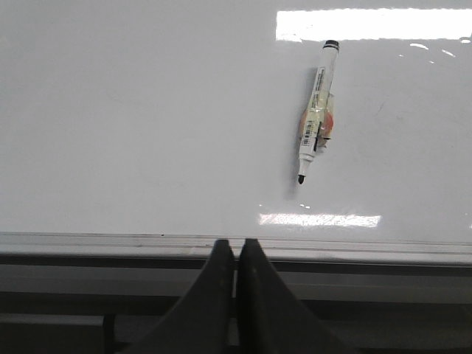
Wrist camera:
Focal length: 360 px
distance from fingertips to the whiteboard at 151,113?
roughly 26.1 centimeters

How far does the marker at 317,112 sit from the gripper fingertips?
23.4 centimeters.

